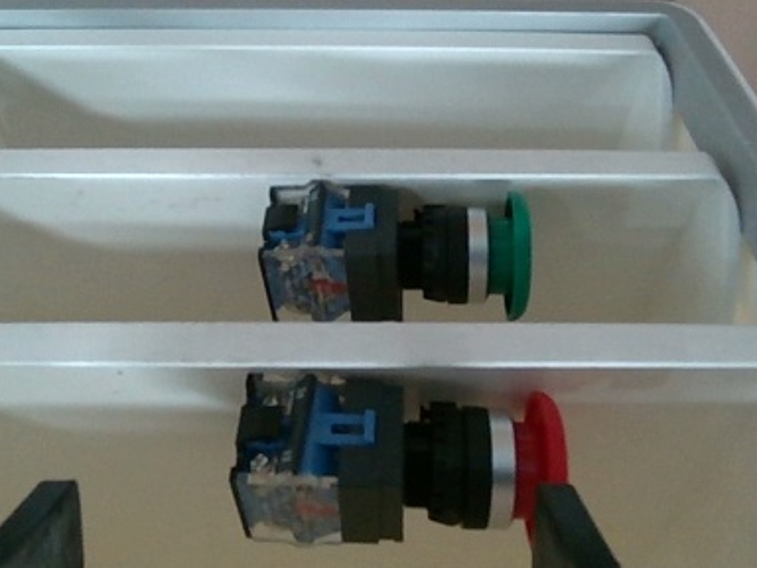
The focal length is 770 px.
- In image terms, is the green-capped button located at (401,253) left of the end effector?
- No
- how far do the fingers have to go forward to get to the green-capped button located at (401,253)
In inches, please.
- Looks like 2.4 inches.
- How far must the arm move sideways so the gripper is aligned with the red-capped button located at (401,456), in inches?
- 0.8 inches to the right or so.
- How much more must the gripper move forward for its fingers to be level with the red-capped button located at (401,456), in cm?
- Roughly 1.5 centimetres.
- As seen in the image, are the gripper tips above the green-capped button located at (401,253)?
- No.
